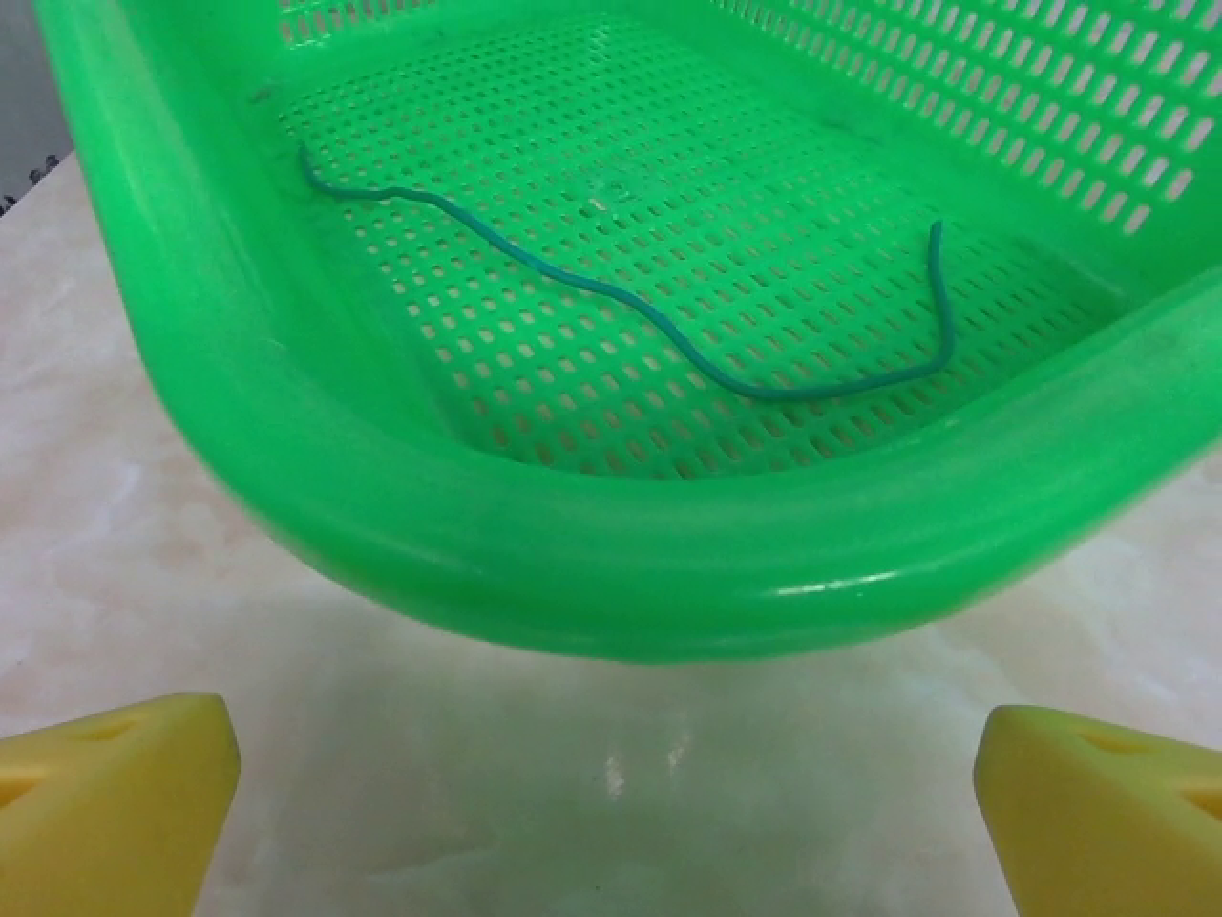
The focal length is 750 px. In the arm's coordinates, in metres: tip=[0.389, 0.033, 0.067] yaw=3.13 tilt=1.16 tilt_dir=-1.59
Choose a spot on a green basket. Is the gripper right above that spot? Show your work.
Green basket: at (575, 554)
Going straight down, the gripper lands at: (604, 739)
Gap right in the picture ≈ -0.003 m
Gap up in the picture ≈ 0.001 m
Picture right, in the arm's axes = (cos(yaw), sin(yaw)) = (cos(3.13), sin(3.13)) = (-1.000, 0.012)
Picture up, in the arm's axes = (-sin(yaw), cos(yaw)) = (-0.012, -1.000)
Move = gap right * picture right + gap up * picture up = -0.003 * (-1.000, 0.012) + 0.001 * (-0.012, -1.000) = (0.003, -0.001) m
Target = tip + move = (0.389, 0.033) + (0.003, -0.001) = (0.392, 0.032) m
Distance to move = sqrt(0.003^2 + (-0.001)^2) = 0.003 m
Lined up (within 0.02 m)? 0.003 < 0.02, so yes
